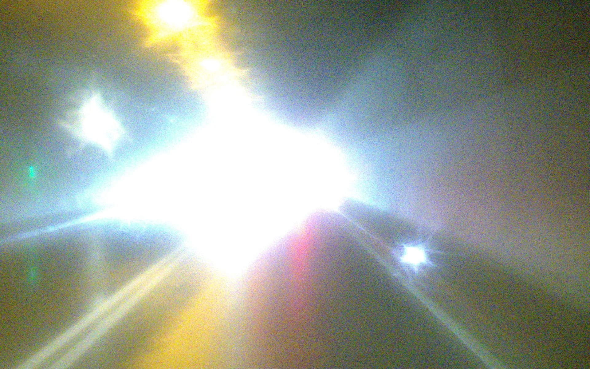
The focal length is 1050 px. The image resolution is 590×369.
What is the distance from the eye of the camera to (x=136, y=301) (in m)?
12.7

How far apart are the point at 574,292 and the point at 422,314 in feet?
5.54

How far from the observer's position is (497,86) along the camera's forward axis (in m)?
16.6

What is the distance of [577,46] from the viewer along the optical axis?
11.8m

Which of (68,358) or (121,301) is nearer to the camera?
(68,358)

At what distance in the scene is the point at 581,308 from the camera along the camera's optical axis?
10.7 metres

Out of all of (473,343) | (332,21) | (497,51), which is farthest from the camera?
(332,21)

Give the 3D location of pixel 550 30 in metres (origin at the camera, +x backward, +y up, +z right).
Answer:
(-12.48, 1.77, 3.05)

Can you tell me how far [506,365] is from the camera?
28.3ft

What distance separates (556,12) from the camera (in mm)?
12287

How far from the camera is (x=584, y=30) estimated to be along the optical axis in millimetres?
11360

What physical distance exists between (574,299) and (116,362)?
5272mm

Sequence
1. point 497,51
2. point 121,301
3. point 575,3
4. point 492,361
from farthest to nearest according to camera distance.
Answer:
point 497,51 → point 121,301 → point 575,3 → point 492,361

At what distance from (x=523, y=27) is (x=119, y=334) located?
736cm

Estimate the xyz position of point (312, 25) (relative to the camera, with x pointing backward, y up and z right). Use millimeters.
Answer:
(-25144, 3676, 455)

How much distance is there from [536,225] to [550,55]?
237cm

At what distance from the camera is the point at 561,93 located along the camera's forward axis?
13252 mm

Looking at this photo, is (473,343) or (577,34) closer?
(473,343)

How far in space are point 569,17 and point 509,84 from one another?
3328 millimetres

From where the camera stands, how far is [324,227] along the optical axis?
1317 inches

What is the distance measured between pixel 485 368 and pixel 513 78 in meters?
8.01

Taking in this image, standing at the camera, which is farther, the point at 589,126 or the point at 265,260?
the point at 265,260

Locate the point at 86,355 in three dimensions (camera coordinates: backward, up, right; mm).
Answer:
(-9044, -1486, -1773)
